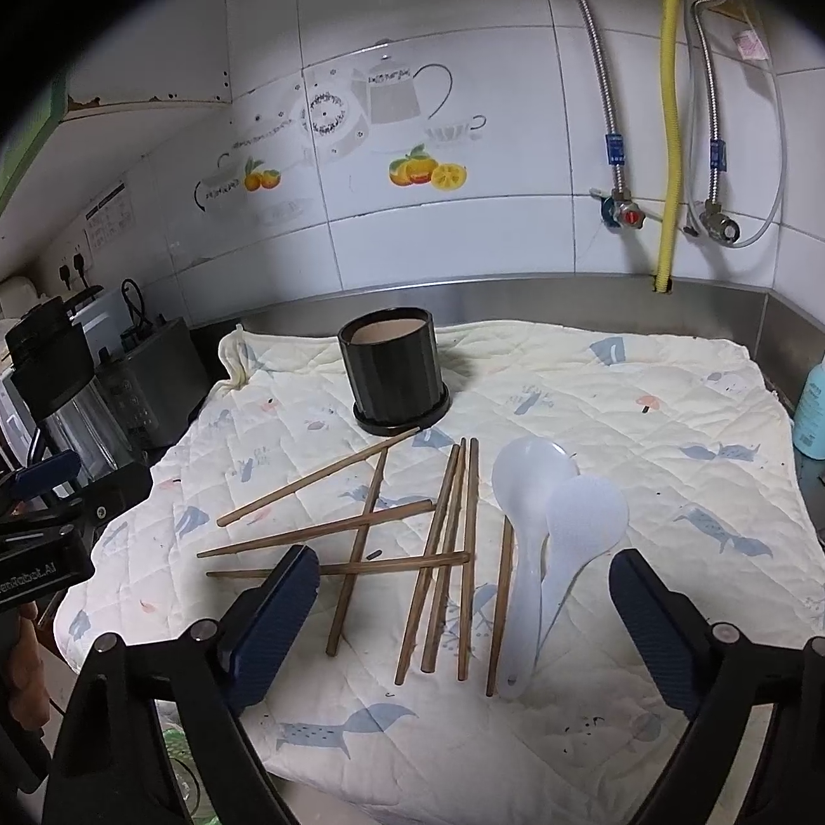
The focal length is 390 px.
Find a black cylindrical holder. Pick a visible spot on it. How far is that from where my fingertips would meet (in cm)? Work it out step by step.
Where the fingertips would meet: pixel (465, 545), depth ≈ 12.9 cm
Black cylindrical holder: pixel (388, 348), depth ≈ 36.3 cm
Forward = object depth − fingertip depth = 36.3 − 12.9 = 23.4 cm
Right of the fingertips ≈ -7.3 cm
Down from the fingertips ≈ -12.4 cm
Straight-line distance = √(forward² + right² + down²) = √(23.4² + (-7.3)² + (-12.4)²) = 27.5 cm
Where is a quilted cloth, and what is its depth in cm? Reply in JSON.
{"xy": [676, 419], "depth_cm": 38.2}
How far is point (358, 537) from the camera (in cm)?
31.2
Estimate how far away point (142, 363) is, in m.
0.402
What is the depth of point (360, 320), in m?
0.428
